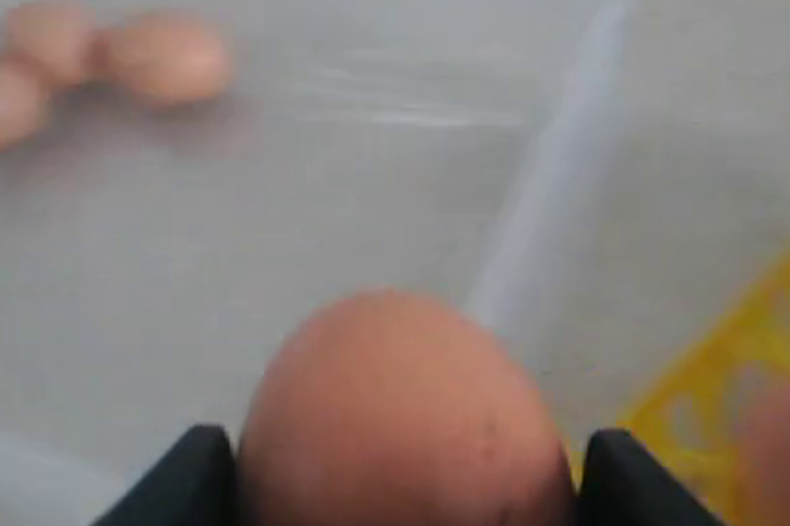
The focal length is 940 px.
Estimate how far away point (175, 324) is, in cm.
34.1
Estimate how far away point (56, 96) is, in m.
0.462
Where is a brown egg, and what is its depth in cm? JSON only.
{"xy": [406, 492], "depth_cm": 9.9}
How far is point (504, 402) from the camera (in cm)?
10.8
